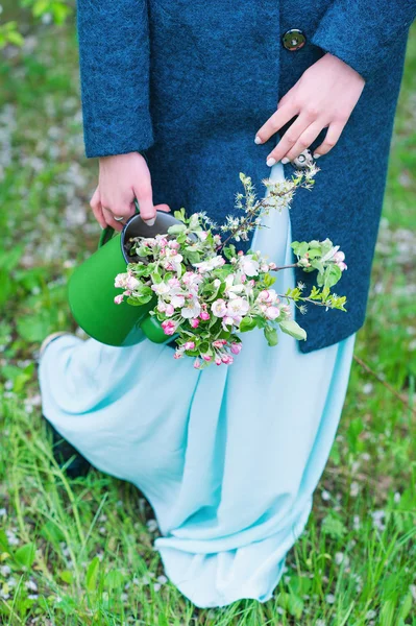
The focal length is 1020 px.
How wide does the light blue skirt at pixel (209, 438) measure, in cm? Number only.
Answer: 38.3
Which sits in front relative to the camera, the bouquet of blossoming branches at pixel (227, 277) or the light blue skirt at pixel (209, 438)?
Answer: bouquet of blossoming branches
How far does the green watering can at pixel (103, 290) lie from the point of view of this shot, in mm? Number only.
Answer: 1311
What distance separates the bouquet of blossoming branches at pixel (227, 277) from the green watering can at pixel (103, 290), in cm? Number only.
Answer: 22.8
